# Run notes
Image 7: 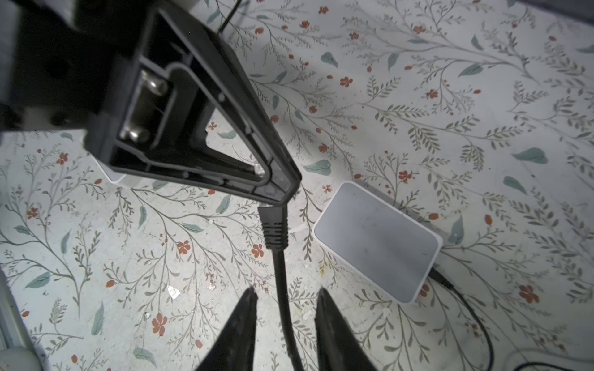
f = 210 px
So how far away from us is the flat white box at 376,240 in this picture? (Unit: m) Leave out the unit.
0.196

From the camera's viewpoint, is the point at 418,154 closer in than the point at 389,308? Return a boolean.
false

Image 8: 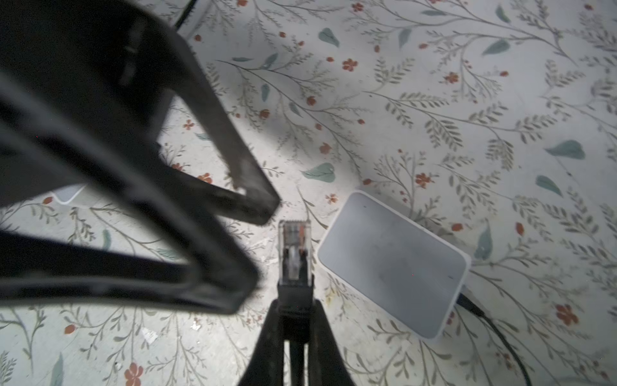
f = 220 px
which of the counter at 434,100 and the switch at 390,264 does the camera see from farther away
counter

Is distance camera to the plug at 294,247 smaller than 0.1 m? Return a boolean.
true

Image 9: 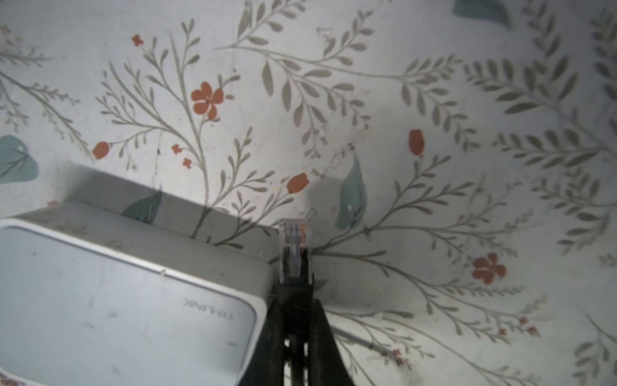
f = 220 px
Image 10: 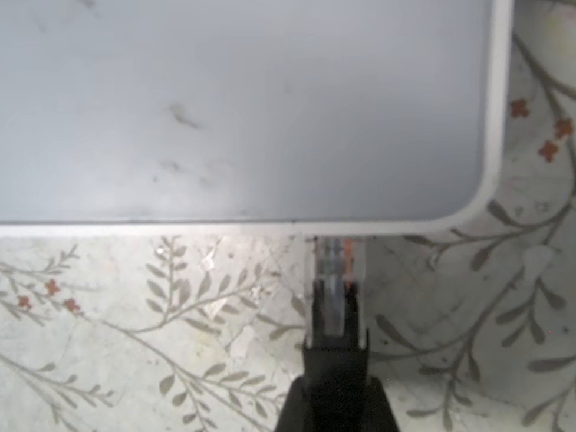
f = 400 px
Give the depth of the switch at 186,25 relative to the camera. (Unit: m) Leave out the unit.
0.061

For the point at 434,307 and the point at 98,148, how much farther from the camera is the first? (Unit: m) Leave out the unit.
0.022

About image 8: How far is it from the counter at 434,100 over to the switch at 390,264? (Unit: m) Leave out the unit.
0.167

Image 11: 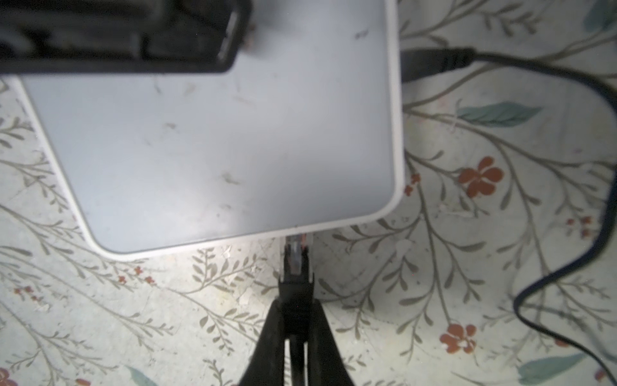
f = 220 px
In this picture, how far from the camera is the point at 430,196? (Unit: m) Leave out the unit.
0.087

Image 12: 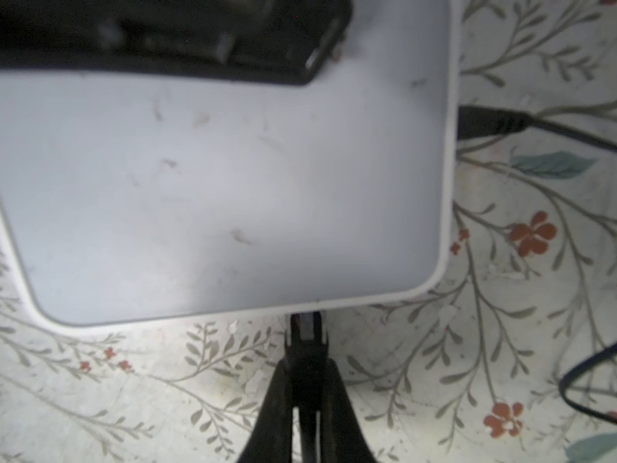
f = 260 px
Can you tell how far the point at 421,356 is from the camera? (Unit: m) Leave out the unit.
0.100

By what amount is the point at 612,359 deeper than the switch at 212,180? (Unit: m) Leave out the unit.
0.047

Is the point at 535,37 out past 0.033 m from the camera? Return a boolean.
true

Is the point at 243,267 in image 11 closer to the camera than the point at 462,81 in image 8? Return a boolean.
true

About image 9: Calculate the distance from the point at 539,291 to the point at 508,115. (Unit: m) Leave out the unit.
0.076

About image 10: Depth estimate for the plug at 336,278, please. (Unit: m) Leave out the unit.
0.080

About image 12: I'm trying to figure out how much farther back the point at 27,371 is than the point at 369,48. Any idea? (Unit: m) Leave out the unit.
0.036

